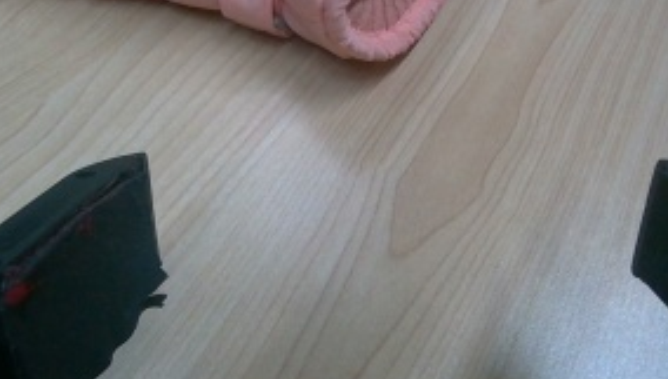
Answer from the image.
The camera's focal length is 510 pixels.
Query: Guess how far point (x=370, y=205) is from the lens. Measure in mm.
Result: 147 millimeters
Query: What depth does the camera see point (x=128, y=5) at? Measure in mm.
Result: 205 millimeters
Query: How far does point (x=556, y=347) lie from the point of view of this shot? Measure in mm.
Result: 123 millimeters
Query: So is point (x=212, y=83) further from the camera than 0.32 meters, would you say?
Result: no
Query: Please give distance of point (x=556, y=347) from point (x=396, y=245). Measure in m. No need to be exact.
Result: 0.05 meters
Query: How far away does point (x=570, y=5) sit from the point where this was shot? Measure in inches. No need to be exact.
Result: 8 inches
